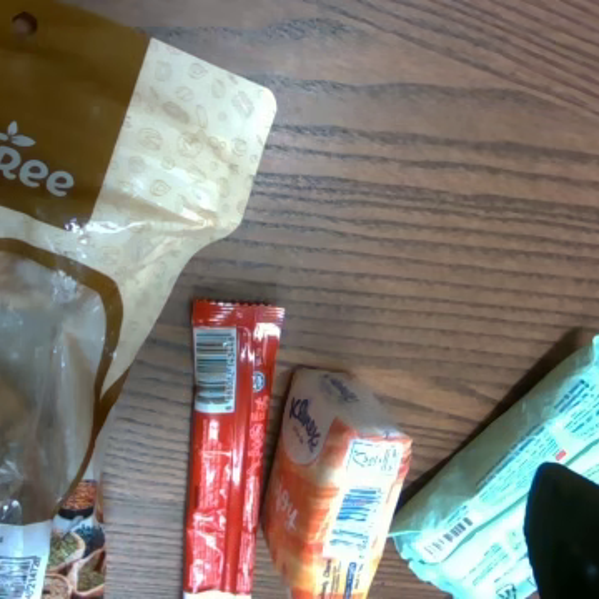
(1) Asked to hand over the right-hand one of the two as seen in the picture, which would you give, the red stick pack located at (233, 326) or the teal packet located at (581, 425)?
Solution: The teal packet
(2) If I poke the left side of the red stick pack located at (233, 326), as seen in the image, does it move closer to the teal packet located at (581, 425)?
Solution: Yes
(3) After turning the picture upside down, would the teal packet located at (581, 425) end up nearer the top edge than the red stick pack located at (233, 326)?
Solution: Yes
